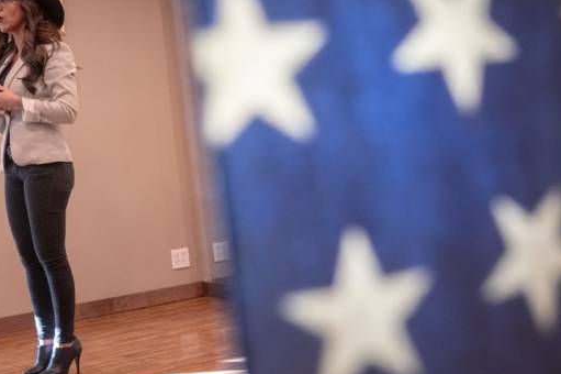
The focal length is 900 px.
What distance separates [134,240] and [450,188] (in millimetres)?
3766

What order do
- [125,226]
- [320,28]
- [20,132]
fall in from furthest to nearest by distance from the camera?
[125,226], [20,132], [320,28]

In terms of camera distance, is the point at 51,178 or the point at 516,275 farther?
the point at 51,178

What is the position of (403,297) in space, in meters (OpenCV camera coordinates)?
(0.13, 0.11, 0.94)

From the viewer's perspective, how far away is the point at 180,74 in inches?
189

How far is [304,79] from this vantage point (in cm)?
88

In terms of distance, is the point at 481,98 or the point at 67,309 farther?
the point at 67,309

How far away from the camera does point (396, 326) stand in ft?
3.05

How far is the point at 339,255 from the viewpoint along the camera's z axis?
89 centimetres

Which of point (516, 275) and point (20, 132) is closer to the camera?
point (516, 275)

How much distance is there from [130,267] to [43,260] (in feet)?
6.02

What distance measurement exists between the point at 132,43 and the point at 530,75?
377cm

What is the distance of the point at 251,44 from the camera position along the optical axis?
32.9 inches

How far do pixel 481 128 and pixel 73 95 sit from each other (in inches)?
77.7

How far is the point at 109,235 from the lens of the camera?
453cm

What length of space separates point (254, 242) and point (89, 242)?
375 cm

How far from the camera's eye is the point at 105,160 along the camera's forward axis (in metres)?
4.53

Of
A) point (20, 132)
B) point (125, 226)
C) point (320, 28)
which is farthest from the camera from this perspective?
point (125, 226)

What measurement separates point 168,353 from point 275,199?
2.55 meters

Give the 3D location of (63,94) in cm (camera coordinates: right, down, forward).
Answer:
(-67, -29, 274)

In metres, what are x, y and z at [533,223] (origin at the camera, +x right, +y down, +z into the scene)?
(0.29, 0.04, 1.06)

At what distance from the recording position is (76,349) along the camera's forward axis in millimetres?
2934

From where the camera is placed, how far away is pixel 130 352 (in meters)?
3.40
